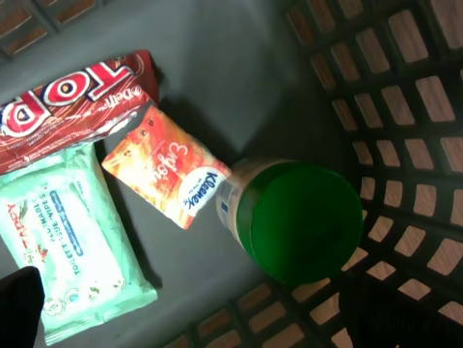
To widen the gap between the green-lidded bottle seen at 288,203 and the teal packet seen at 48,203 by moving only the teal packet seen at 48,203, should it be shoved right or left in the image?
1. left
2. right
1

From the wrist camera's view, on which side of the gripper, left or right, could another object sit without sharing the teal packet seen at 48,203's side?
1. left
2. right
2

